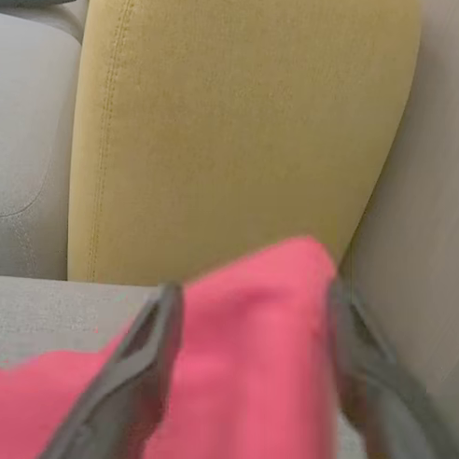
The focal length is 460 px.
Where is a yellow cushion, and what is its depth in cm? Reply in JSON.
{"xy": [253, 26], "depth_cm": 36.7}
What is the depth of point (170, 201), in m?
0.433
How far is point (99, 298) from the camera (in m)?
0.359
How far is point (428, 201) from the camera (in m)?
0.449
